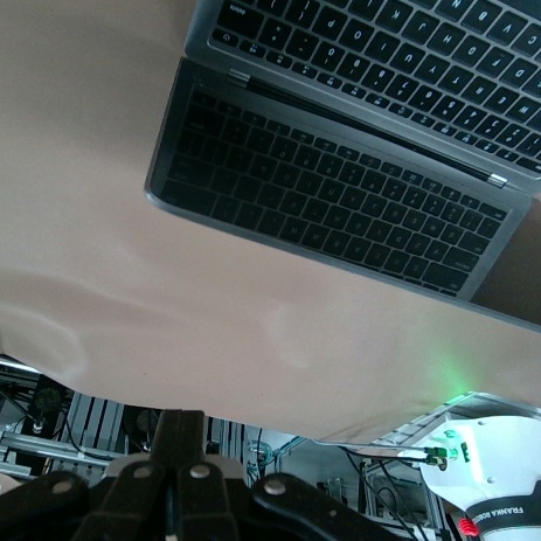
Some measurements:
Width-wise, the keyboard near (268, 178) comes in at 8 centimetres.
